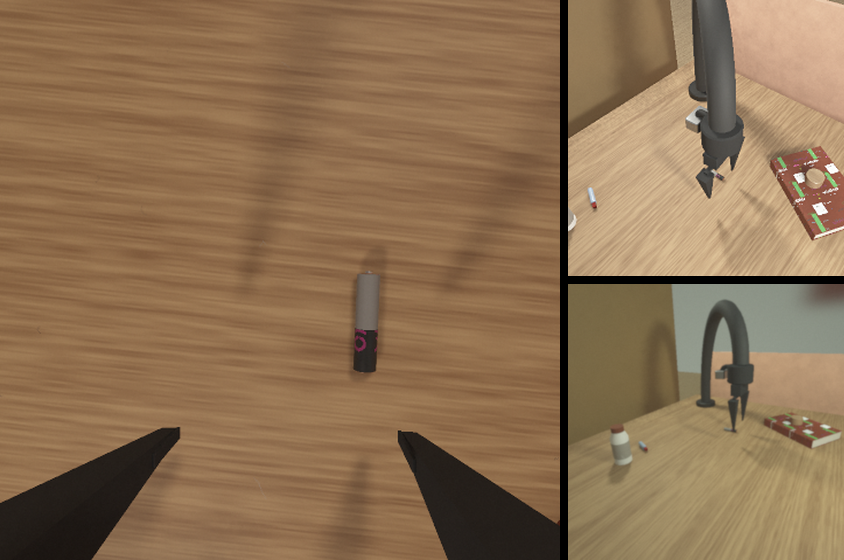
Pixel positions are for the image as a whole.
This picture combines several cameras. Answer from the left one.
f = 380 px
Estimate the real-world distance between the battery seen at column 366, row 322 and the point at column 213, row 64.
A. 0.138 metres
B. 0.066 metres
A
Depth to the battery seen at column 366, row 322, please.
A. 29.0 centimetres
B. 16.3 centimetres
B
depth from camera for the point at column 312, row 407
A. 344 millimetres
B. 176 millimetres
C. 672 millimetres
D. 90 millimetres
B
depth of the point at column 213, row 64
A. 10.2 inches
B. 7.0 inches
B
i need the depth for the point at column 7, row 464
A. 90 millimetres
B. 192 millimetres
B
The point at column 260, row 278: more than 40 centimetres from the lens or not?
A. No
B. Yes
A
